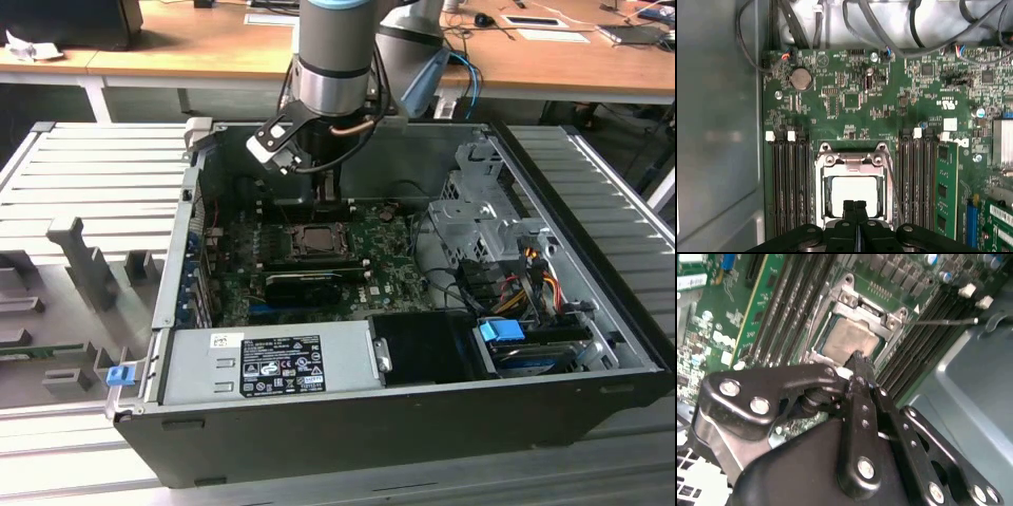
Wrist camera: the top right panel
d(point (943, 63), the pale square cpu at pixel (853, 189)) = 15.0 cm
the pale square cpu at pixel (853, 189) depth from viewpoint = 19.9 cm
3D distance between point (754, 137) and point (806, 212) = 9.0 cm
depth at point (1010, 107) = 19.9 cm
